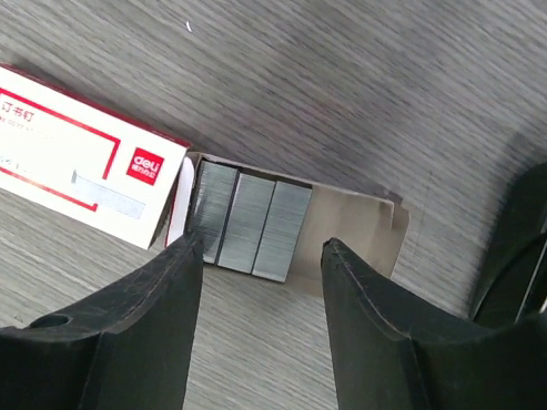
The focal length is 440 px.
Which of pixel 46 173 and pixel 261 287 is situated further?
pixel 261 287

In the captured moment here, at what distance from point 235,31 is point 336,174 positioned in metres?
0.058

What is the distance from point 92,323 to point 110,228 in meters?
0.078

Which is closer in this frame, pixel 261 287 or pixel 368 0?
pixel 368 0

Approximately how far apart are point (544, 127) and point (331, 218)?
77 mm

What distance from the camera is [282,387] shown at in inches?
7.07

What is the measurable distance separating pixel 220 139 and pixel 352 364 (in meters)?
0.085

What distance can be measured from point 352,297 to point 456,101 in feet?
0.271

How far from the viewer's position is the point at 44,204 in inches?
5.75

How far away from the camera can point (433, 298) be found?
16.4 centimetres

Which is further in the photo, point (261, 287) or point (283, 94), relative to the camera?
point (261, 287)

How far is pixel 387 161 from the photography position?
0.148 meters

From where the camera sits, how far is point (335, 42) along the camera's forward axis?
13.7 centimetres

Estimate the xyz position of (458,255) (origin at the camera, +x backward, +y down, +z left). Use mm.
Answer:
(-158, 18, -67)

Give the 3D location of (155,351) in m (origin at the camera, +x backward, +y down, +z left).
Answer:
(-0.089, 0.030, 0.024)

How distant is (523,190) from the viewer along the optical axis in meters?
0.139

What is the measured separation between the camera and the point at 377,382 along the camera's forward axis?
76 millimetres

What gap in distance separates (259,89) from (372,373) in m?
0.097

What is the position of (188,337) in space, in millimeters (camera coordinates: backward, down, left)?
(-124, 38, 24)

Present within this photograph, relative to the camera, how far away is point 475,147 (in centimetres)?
14.6

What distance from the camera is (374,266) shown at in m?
0.158
